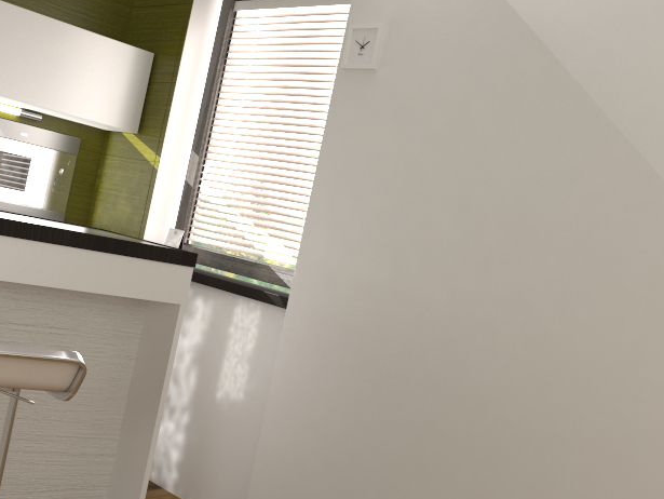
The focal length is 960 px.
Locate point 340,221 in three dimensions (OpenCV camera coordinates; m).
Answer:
(0.03, -0.11, 3.74)

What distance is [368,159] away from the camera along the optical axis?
3682 millimetres

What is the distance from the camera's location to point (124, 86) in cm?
487

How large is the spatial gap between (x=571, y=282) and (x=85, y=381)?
1752 millimetres

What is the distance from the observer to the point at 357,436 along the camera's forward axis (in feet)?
11.6

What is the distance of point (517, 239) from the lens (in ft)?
10.4

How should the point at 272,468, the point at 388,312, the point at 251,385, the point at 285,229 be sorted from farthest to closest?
the point at 285,229 > the point at 251,385 > the point at 272,468 > the point at 388,312

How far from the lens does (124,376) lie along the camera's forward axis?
142 inches

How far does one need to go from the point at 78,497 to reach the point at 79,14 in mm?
2642

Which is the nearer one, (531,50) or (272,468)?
(531,50)

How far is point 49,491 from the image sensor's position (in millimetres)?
3444

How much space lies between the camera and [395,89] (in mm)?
3639

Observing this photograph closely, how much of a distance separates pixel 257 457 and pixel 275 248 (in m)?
1.01

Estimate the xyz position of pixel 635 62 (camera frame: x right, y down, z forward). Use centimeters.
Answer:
(92, -57, 298)

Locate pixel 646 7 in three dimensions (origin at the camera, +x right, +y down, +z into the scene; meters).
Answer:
(0.96, -0.74, 2.98)

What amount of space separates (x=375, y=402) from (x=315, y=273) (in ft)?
1.93

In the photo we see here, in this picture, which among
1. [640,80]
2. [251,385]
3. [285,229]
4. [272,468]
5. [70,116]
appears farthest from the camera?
[70,116]

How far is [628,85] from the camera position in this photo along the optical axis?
2986mm

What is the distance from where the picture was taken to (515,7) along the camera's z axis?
3.32 metres

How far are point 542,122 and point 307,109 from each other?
4.88 feet

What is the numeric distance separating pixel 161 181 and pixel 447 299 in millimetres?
2042

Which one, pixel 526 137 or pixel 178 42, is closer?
pixel 526 137

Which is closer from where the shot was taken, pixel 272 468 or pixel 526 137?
pixel 526 137
